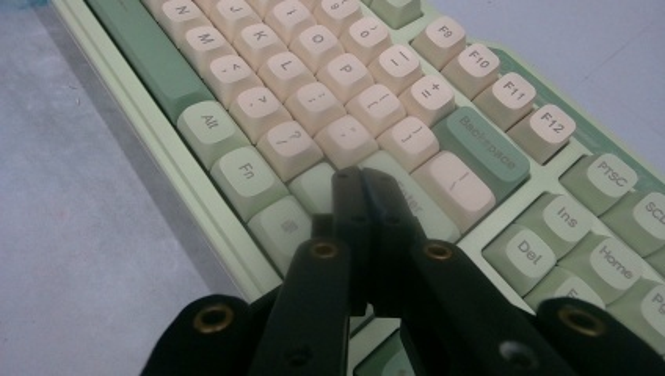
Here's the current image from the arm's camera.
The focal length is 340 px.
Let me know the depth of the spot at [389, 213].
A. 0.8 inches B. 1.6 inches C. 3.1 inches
C

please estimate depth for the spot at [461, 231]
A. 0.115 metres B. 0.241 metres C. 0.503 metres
A

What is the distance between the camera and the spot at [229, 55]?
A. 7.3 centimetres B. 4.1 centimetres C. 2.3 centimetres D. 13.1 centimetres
D

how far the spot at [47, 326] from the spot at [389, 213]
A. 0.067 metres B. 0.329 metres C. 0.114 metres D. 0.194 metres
C

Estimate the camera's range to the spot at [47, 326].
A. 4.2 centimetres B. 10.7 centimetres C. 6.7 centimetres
B

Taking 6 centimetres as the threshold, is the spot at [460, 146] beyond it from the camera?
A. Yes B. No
A

